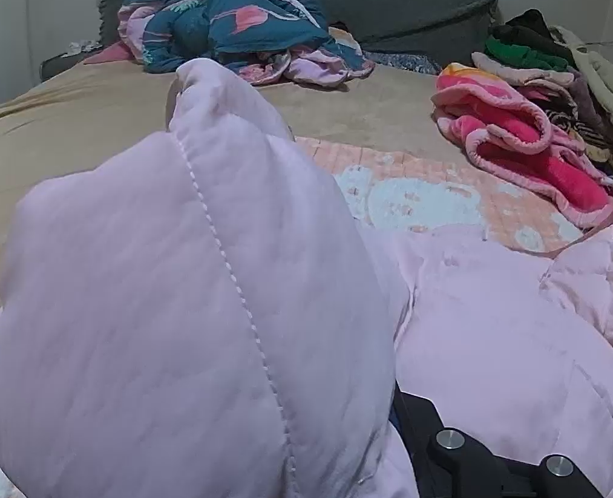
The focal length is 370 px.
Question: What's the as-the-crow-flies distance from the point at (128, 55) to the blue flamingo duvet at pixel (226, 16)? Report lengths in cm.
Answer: I'd say 70.2 centimetres.

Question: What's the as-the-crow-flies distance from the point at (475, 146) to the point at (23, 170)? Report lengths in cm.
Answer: I'd say 89.4 centimetres.

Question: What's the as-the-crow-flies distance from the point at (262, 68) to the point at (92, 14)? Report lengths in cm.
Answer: I'd say 167.2 centimetres.

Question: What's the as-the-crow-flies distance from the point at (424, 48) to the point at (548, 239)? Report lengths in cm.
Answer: I'd say 160.3 centimetres.

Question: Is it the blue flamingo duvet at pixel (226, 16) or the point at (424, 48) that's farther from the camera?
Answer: The point at (424, 48), it's more distant.

